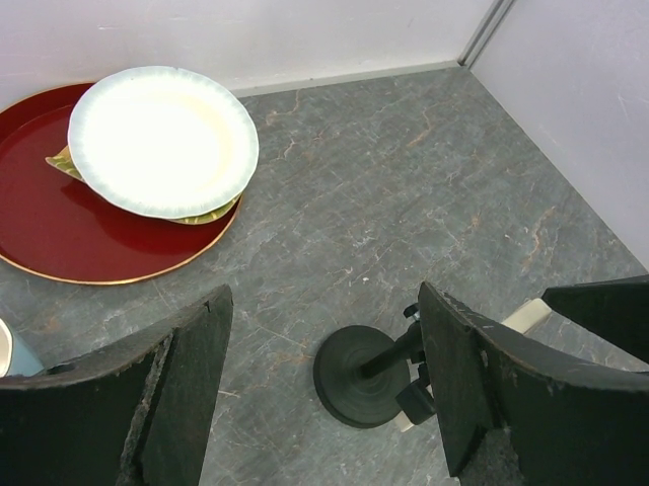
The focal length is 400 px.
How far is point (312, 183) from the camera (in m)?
0.575
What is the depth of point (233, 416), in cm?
39.6
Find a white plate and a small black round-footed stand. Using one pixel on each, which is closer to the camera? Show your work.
White plate: at (163, 142), depth: about 49.3 cm
Small black round-footed stand: at (361, 372), depth: about 43.6 cm
Comparison: 43.6 < 49.3
Answer: small black round-footed stand
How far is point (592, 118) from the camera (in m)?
0.730
